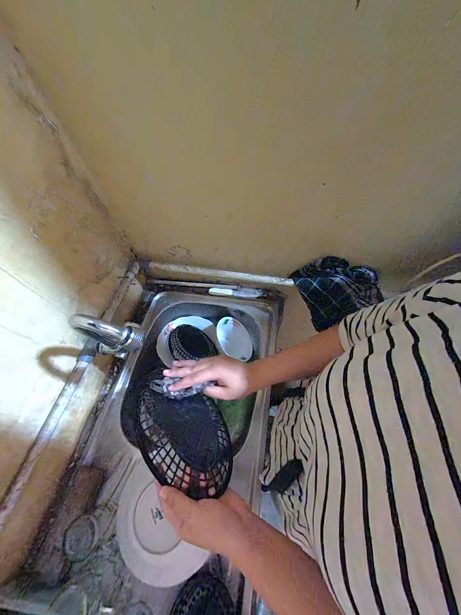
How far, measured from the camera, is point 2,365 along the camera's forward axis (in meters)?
0.359

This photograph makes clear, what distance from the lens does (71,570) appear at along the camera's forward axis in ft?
1.246

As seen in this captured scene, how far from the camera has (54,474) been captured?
474mm

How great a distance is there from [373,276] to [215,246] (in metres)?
0.409

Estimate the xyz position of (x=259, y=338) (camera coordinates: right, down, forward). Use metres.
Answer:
(0.089, 0.094, 0.670)

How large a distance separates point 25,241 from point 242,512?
0.531 metres

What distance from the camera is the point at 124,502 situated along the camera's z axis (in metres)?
0.484

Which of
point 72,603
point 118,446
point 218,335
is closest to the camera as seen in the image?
point 72,603

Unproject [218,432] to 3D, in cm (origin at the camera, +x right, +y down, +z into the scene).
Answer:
(-1.9, 20.2, 35.5)

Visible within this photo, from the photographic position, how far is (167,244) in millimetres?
616

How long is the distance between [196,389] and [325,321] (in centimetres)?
37.5

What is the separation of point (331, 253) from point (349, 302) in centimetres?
12.9

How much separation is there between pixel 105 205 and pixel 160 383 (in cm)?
44.2

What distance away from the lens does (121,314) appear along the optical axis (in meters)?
0.690

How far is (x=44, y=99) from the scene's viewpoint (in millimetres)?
359

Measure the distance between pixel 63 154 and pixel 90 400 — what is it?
0.548 meters

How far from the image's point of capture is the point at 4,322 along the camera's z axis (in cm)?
35.3

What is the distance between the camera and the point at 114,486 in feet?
1.640

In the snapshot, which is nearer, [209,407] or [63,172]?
[209,407]

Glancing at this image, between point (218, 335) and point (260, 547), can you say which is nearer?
point (260, 547)

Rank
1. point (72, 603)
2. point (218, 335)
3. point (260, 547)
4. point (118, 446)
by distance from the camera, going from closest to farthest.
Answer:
point (260, 547) → point (72, 603) → point (118, 446) → point (218, 335)

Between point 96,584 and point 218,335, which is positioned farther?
point 218,335

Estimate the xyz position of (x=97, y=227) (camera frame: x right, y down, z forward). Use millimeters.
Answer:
(-319, -192, 524)
